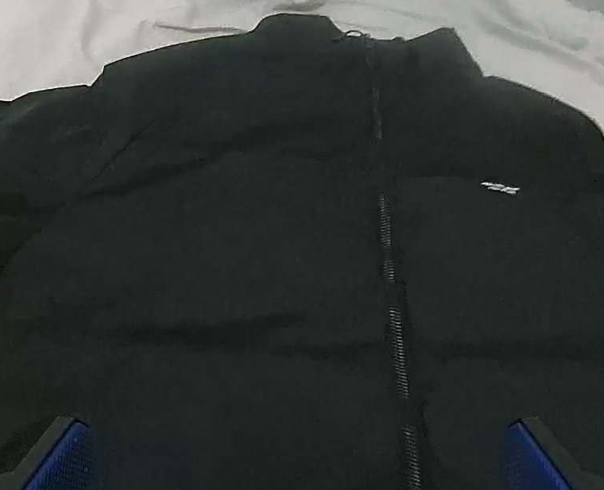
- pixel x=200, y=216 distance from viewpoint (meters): 0.32
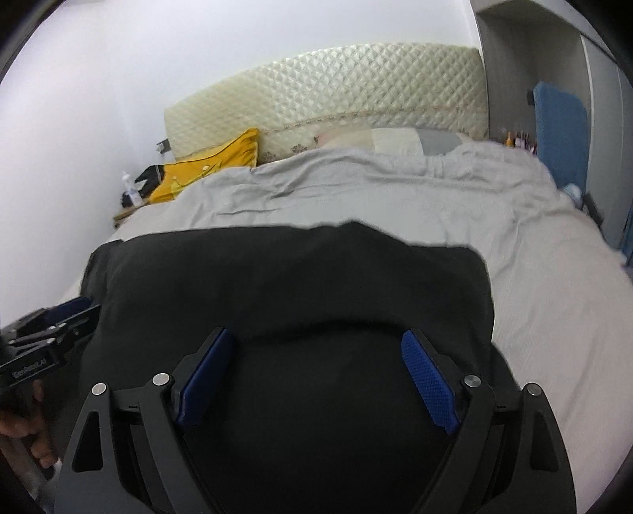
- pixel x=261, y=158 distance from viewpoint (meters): 1.15
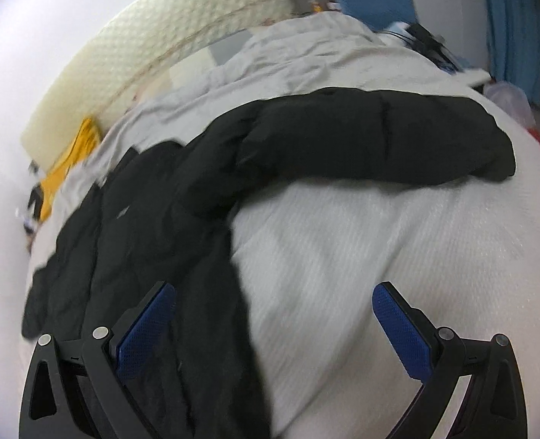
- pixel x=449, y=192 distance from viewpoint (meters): 0.19
